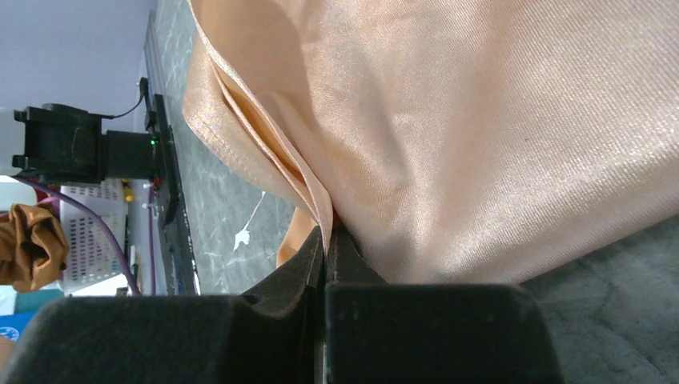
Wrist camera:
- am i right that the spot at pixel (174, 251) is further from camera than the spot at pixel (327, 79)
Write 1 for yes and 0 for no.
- 1
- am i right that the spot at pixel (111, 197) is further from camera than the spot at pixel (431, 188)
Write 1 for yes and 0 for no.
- 1
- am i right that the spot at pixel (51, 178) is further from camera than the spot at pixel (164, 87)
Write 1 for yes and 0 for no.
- 0
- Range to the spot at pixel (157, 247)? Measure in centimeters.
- ~50.7 cm.
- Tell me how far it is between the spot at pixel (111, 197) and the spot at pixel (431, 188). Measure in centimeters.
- ~78.5 cm.
